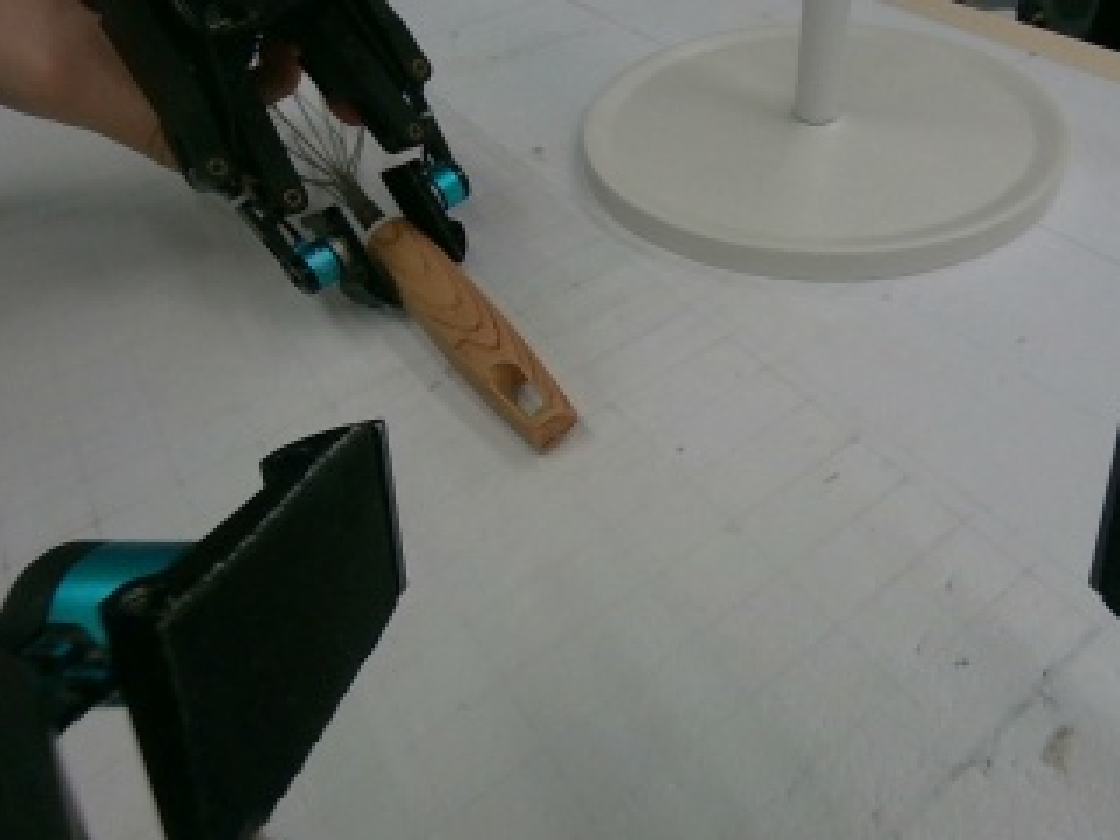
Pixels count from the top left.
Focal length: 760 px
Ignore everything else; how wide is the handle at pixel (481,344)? 2.1 cm
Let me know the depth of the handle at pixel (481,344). 23.8 cm
